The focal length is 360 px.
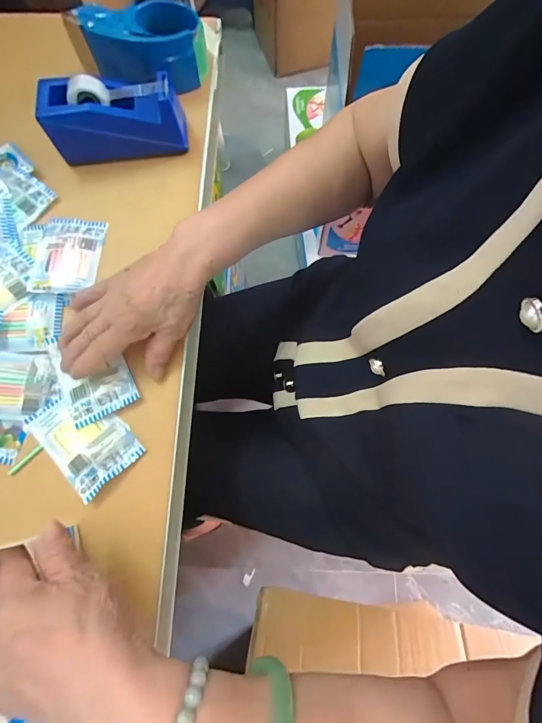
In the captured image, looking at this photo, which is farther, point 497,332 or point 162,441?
point 162,441

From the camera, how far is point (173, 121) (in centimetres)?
40.3

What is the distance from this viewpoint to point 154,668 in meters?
0.213

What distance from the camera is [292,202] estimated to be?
1.143 feet

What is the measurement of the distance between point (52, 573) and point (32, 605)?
24 millimetres

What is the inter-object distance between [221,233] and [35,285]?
21.6 centimetres

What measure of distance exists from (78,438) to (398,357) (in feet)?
0.972

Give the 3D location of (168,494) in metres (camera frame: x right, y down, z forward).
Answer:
(-0.100, 0.129, 0.356)

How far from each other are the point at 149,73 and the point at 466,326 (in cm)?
49.1

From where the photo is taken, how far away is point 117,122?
1.285ft

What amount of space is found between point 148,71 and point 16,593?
547mm

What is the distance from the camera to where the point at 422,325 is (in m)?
0.229

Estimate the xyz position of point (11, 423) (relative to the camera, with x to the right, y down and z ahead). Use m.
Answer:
(-0.252, 0.059, 0.354)

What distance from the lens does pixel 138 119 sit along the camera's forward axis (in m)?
0.392

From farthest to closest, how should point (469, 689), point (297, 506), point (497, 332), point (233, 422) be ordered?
point (233, 422) > point (297, 506) > point (469, 689) > point (497, 332)

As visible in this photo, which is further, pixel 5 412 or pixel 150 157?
pixel 150 157

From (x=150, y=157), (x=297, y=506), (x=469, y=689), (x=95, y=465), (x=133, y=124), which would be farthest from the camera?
(x=297, y=506)

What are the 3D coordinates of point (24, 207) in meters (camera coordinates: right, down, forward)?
(-0.286, -0.180, 0.413)

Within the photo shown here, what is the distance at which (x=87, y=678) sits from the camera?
205mm

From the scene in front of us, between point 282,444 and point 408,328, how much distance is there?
1.124ft

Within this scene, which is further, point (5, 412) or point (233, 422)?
point (233, 422)

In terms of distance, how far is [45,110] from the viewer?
0.375 metres

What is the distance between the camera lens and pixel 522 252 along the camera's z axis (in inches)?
6.96
